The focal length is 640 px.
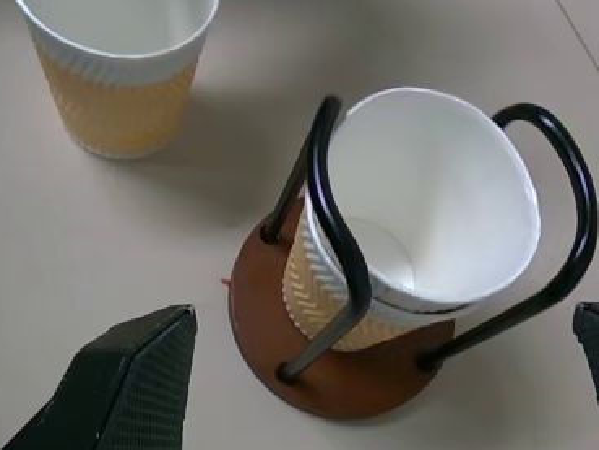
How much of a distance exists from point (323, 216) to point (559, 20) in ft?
1.03

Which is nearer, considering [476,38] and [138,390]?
[138,390]

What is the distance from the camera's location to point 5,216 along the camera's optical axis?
277mm

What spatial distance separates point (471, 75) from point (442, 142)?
15.4 centimetres

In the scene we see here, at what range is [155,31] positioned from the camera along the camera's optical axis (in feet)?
0.94

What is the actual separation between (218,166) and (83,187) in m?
0.06

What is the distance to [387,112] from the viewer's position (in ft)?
0.74

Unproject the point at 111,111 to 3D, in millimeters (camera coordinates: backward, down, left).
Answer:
(-256, -44, 74)

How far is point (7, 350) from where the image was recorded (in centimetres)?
25.6

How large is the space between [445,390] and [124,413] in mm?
243

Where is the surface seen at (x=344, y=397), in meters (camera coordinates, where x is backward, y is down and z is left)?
(-0.273, 0.075, -0.020)

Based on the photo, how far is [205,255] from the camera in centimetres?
29.0

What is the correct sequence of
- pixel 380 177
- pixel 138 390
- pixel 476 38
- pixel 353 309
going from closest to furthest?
1. pixel 138 390
2. pixel 353 309
3. pixel 380 177
4. pixel 476 38

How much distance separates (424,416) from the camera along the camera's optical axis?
11.18 inches

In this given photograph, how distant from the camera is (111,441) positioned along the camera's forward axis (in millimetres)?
67

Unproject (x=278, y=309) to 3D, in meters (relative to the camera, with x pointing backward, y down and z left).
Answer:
(-0.283, 0.038, 0.009)

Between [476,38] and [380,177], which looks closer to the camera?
[380,177]

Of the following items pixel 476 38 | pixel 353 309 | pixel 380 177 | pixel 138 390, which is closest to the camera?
pixel 138 390

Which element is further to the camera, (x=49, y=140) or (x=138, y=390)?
(x=49, y=140)

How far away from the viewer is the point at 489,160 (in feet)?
0.75

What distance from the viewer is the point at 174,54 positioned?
23.2 centimetres

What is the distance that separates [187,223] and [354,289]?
13.8 cm

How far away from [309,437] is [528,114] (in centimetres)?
15.6
